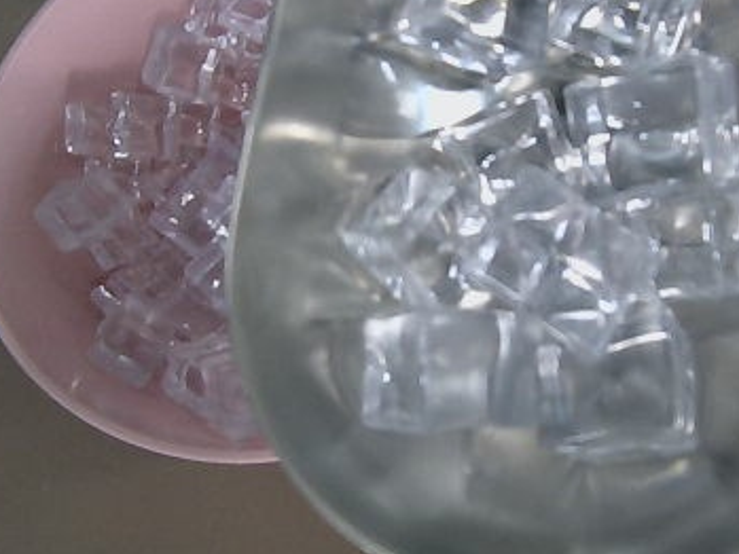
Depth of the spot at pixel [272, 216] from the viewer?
6.7 in.

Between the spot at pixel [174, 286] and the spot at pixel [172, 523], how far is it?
Somewhere around 3.8 in.

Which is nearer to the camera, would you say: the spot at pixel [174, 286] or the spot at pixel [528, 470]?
The spot at pixel [528, 470] is closest.

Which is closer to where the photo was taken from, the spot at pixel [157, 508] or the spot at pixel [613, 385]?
Looks like the spot at pixel [613, 385].

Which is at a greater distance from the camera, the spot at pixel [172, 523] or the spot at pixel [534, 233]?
The spot at pixel [172, 523].

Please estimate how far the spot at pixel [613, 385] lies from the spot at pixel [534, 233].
Just about 1.4 in.

